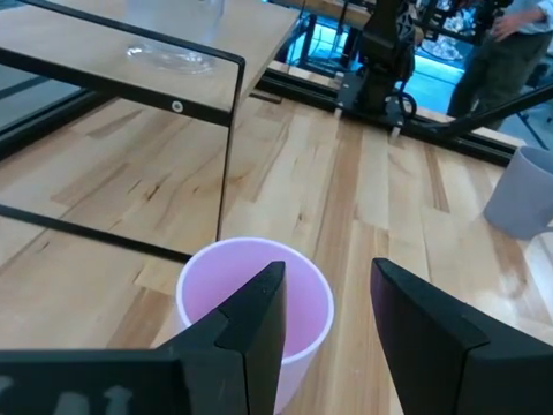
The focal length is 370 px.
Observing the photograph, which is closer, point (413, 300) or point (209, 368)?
point (209, 368)

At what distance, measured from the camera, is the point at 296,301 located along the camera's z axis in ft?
0.814

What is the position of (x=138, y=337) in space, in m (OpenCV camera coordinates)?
(-0.099, 0.093, 0.271)

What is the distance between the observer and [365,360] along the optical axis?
0.966ft

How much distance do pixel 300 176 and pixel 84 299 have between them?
289 mm

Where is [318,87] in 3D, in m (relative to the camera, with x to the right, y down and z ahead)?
(0.081, -0.231, 0.716)

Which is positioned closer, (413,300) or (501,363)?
(501,363)

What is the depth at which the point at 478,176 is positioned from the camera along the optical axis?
60.9 cm

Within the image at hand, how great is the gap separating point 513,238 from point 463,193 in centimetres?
9.9

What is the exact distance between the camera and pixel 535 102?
1.963ft

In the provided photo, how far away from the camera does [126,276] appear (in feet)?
1.018

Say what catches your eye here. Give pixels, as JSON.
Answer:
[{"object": "person", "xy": [508, 52]}]

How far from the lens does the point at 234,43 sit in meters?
0.357

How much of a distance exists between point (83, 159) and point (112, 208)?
8.8 centimetres

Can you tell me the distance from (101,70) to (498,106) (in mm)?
626

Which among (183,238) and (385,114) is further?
(385,114)

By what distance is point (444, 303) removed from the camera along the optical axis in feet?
0.242

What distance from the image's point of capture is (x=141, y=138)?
47.6 centimetres
